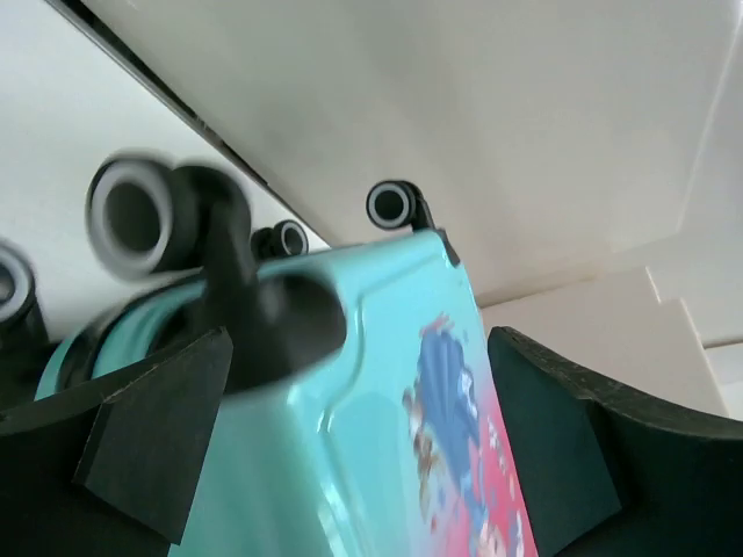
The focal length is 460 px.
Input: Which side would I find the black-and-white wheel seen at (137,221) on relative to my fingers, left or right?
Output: Going by the photo, left.
